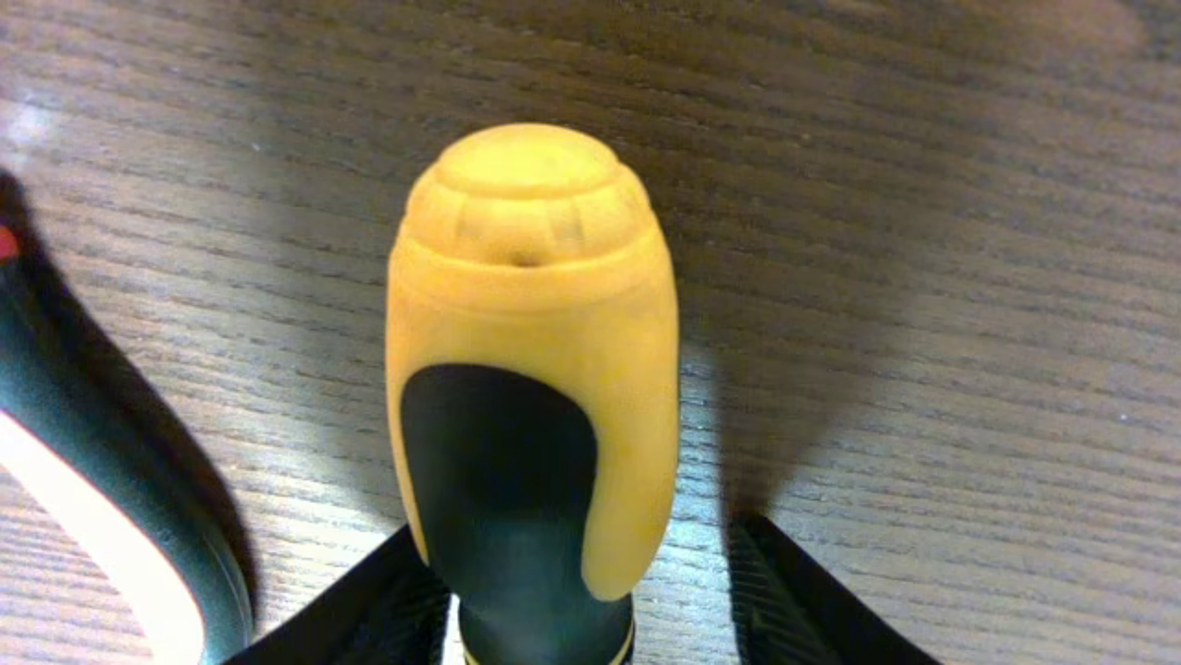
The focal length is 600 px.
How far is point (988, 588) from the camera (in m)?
0.098
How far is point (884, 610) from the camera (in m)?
0.101
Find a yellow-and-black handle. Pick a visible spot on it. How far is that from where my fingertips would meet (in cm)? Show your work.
Where the fingertips would meet: at (588, 546), depth ≈ 9.5 cm
Yellow-and-black handle: at (530, 324), depth ≈ 4.6 cm
Forward = object depth − fingertip depth = 4.6 − 9.5 = -4.9 cm
Right of the fingertips ≈ -0.4 cm
Down from the fingertips ≈ -3.4 cm
Distance = √(forward² + right² + down²) = √((-4.9)² + (-0.4)² + (-3.4)²) = 6.0 cm
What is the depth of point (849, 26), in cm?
6.2
